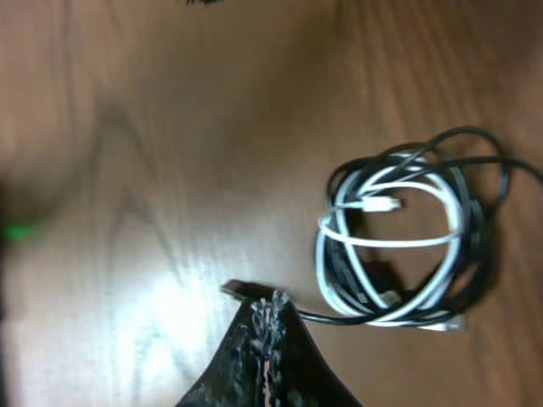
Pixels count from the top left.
Please tell me the depth of the spot at pixel (143, 61) as seen from the camera. about 335 mm
What is the distance between the camera and the spot at pixel (422, 209)? about 255 mm
I'd like the distance from the camera to the spot at pixel (328, 91). about 284 mm
How much distance separates the camera from the spot at pixel (490, 363)? about 232 mm
